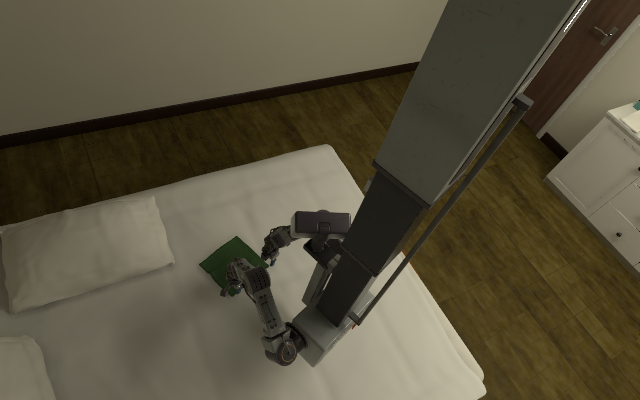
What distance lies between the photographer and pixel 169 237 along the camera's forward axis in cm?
202.5

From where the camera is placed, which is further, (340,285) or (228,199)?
(228,199)

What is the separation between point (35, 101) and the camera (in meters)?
2.606

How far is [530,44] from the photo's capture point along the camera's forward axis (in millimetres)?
566

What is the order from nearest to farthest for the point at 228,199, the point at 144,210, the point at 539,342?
the point at 144,210 → the point at 228,199 → the point at 539,342

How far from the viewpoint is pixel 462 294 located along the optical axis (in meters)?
2.791

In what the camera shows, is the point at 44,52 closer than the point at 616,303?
Yes

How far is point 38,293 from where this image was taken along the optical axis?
1.691m

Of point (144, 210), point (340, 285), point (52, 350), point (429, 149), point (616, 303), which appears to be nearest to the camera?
point (429, 149)

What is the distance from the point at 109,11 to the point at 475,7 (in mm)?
2436

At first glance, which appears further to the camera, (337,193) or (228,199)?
(337,193)

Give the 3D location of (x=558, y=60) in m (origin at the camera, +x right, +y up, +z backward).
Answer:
(2.055, 1.202, -3.632)

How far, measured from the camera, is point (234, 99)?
3366 mm

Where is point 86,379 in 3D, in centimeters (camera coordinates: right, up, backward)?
(-88.9, -68.4, -160.6)

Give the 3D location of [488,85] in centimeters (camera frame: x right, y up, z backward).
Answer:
(25.4, 17.2, -63.5)

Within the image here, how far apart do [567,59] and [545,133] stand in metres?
0.665

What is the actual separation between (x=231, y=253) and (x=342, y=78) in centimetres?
230.6

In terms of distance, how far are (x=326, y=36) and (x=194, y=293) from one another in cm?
231.9

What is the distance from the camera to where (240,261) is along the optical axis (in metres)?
1.628

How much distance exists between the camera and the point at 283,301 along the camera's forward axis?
195.9cm

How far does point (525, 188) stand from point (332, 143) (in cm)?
166.6

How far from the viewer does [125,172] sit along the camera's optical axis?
2818mm

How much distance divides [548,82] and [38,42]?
3.878 metres
